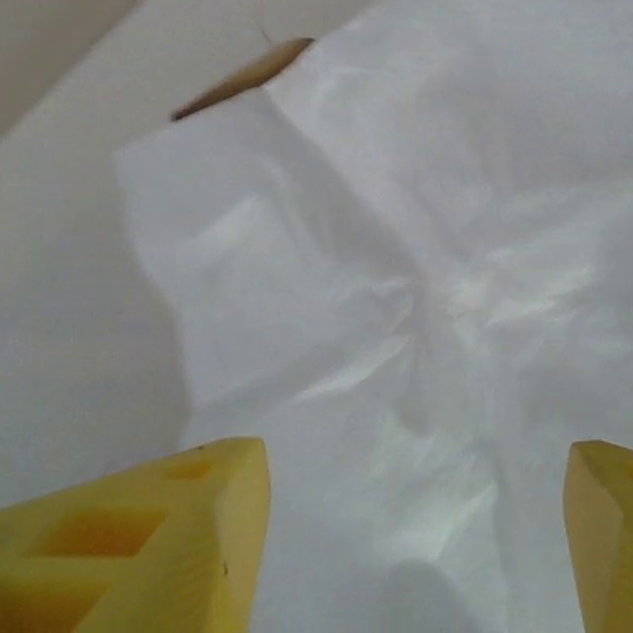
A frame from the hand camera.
If the image is split into two equal columns numbered 0 and 1 from the left, which holds the white napkins seen at column 543, row 223, column 0 or column 1? Column 1.
Where should a text box go to avoid covering the white napkins seen at column 543, row 223, left or right? Left.
